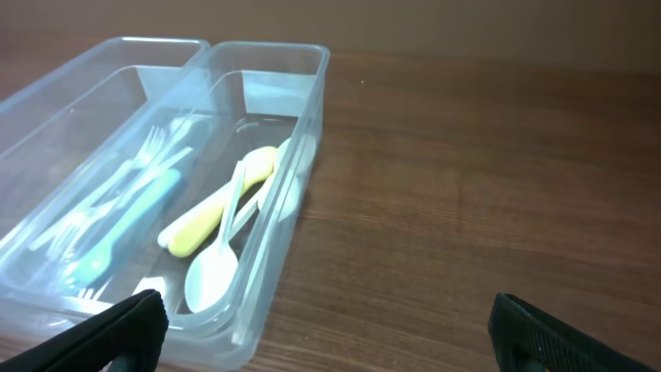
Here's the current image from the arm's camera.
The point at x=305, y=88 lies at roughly 395 mm from the camera.
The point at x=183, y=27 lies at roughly 624 mm from the camera.
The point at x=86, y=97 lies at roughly 363 mm from the camera.
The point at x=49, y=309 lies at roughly 158 mm from the camera.
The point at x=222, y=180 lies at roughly 352 mm from the camera.
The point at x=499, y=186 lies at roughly 345 mm from the camera.
